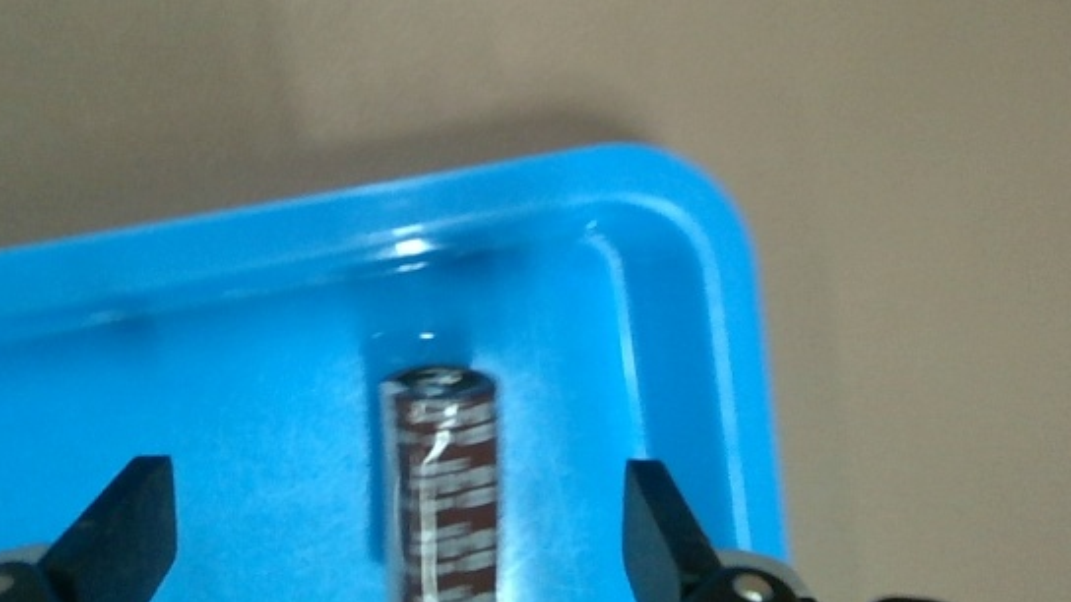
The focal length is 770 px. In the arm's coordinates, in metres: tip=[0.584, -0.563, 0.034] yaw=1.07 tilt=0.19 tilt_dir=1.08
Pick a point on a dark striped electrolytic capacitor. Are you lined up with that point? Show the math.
Dark striped electrolytic capacitor: at (441, 502)
Going straight down, the gripper lands at: (390, 468)
Error right in the image ~ 0.012 m
Error up in the image ~ -0.007 m
Image right, in the arm's axes = (cos(yaw), sin(yaw)) = (cos(1.07), sin(1.07)) = (0.480, 0.877)
Image up, in the arm's axes = (-sin(yaw), cos(yaw)) = (-0.877, 0.480)
Move = error right * image right + error up * image up = 0.012 * (0.480, 0.877) + (-0.007) * (-0.877, 0.480) = (0.012, 0.007) m
Target = tip + move = (0.584, -0.563) + (0.012, 0.007) = (0.596, -0.556) m
Distance to move = sqrt(0.012**2 + 0.007**2) = 0.014 m
Lined up (within 0.02 m)? 0.014 < 0.02, so yes
